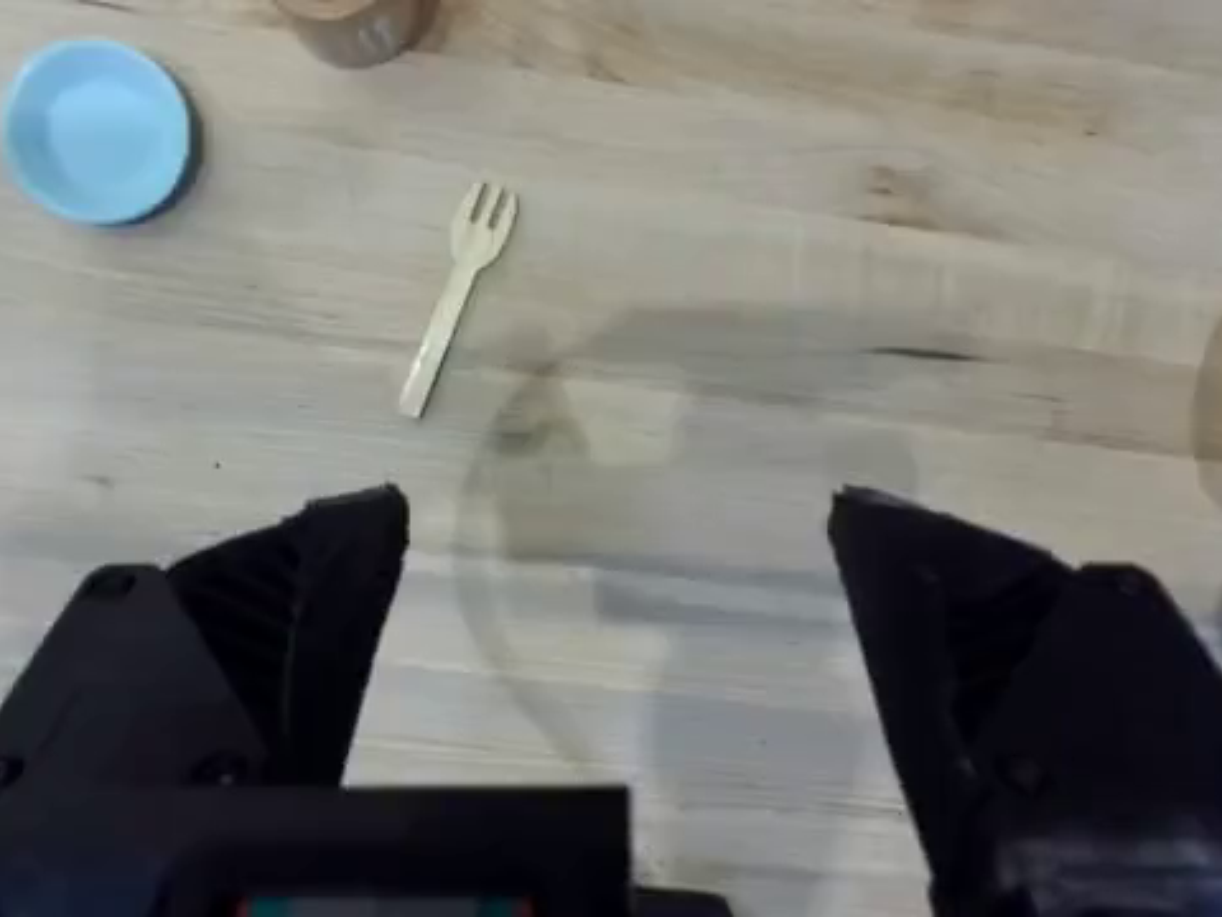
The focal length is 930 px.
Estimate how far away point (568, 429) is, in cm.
43.8
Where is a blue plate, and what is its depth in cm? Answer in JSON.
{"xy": [98, 133], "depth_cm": 41.2}
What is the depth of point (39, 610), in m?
0.431
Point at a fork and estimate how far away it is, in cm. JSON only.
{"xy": [456, 301], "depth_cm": 42.7}
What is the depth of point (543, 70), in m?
0.424
